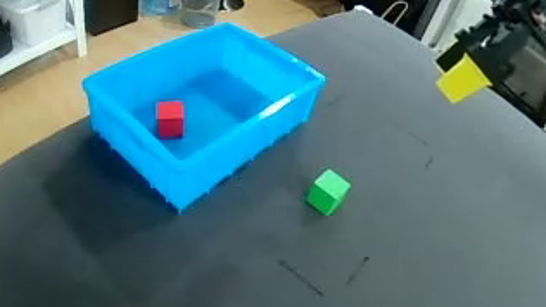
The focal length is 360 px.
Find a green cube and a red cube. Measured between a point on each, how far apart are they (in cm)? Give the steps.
Green cube: at (327, 192), depth ≈ 35.9 cm
Red cube: at (170, 118), depth ≈ 36.5 cm
Offset in the image plane ≈ 18.1 cm
Depth offset = 36.5 - 35.9 = 0.6 cm
Distance = sqrt(offset in the image plane^2 + depth offset^2) = sqrt(18.1^2 + 0.6^2) = 18.1 cm
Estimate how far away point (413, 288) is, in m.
0.345
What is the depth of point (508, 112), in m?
0.676
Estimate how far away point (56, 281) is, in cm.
26.3
